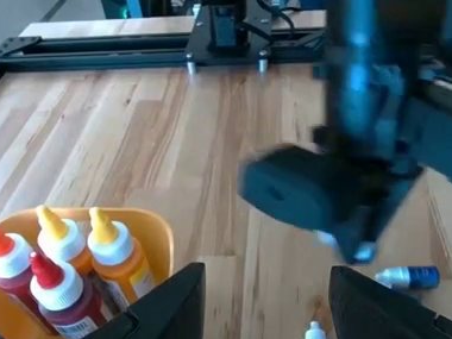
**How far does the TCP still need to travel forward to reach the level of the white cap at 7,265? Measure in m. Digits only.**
0.123

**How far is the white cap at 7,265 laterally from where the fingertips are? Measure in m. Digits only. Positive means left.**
+0.159

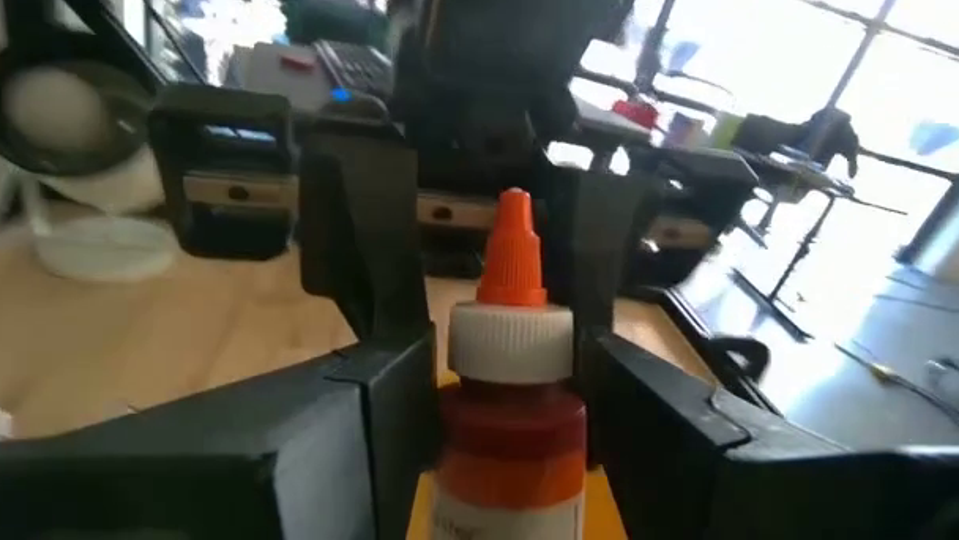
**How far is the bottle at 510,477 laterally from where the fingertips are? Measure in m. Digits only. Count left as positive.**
+0.003

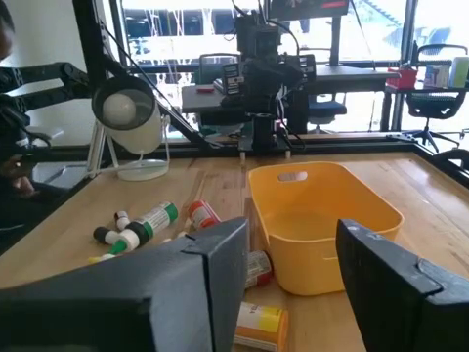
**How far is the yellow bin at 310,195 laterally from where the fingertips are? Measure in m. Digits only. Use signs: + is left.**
-0.055

